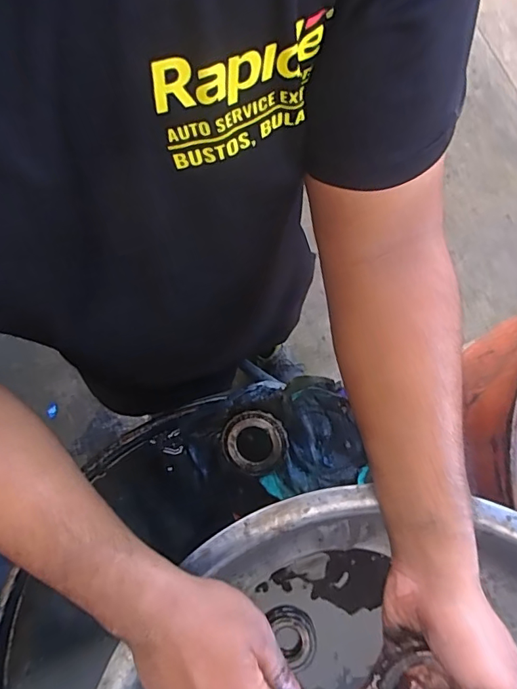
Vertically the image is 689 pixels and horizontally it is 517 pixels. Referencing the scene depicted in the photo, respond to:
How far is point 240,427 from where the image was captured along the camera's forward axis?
1.688 feet

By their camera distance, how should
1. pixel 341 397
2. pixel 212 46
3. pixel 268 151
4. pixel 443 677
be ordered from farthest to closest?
pixel 341 397
pixel 443 677
pixel 268 151
pixel 212 46

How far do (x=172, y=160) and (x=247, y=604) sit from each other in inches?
11.63

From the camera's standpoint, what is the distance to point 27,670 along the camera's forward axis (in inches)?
19.75

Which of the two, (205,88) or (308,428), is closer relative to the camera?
(205,88)

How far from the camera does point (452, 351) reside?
1.099 ft

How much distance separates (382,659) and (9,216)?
0.395 meters

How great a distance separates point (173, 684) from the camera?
0.309 metres

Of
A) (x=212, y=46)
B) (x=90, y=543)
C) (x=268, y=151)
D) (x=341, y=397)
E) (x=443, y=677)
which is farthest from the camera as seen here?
(x=341, y=397)

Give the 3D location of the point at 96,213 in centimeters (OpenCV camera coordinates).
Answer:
(-8.2, -6.6, 24.1)

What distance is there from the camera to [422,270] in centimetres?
32.1

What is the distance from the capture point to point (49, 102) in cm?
18.8

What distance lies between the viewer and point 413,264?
32.0cm

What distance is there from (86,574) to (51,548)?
2.9 cm

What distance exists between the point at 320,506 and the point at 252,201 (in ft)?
0.842

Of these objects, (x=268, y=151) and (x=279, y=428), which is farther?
(x=279, y=428)

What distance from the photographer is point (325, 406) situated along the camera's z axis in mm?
514

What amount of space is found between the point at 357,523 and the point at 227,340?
0.229 meters

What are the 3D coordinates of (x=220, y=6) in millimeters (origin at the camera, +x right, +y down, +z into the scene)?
(-14, -128, 180)

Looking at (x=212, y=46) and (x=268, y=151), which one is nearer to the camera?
(x=212, y=46)

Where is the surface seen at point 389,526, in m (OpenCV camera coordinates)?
(0.098, 0.136, 0.358)

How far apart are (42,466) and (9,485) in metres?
0.023

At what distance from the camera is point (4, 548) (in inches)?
12.44
